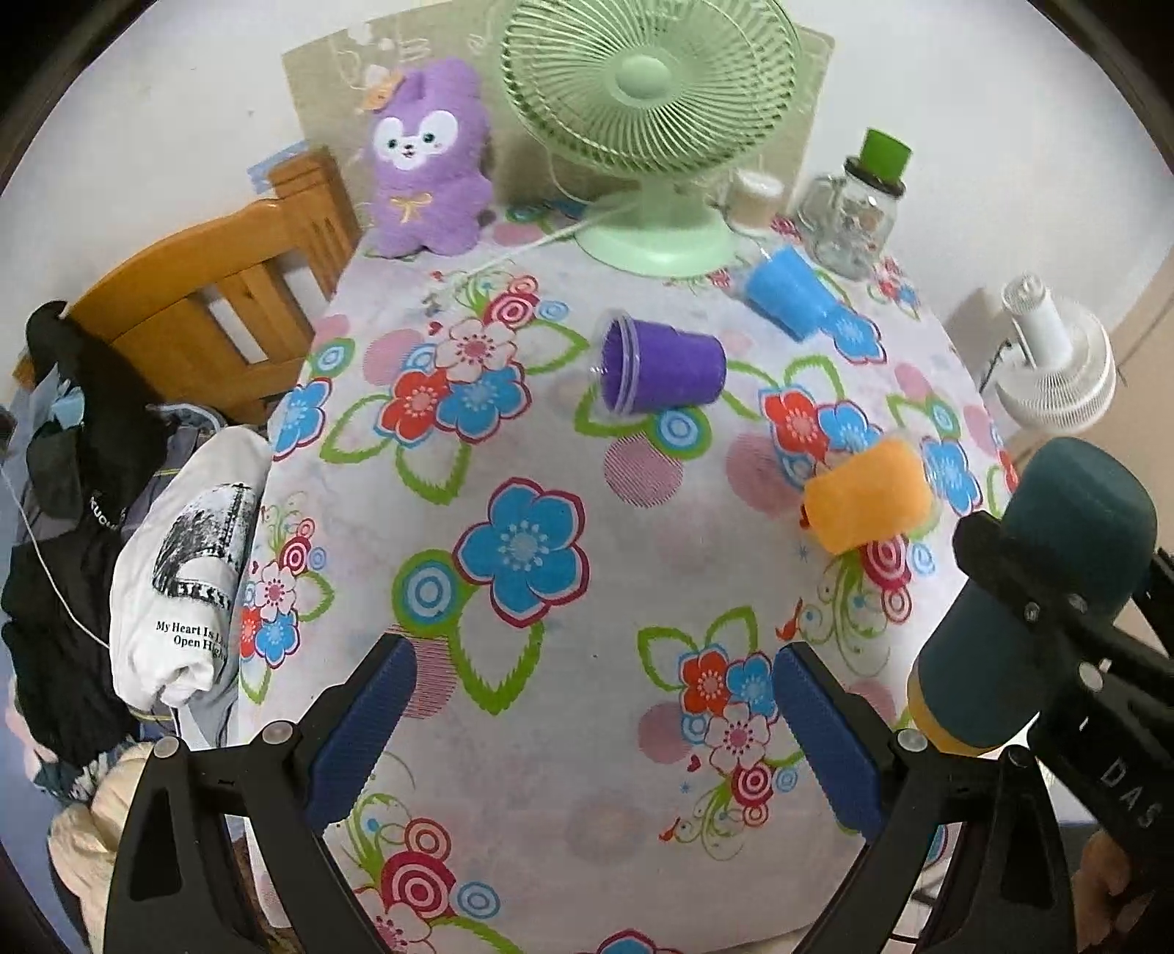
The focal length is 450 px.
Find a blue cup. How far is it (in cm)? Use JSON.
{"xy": [784, 289], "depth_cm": 32.9}
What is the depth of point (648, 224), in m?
0.396
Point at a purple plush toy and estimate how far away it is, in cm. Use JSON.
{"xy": [442, 187], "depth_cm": 34.0}
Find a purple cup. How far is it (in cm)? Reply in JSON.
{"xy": [654, 365], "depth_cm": 26.8}
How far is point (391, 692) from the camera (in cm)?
9.5
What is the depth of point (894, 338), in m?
0.377
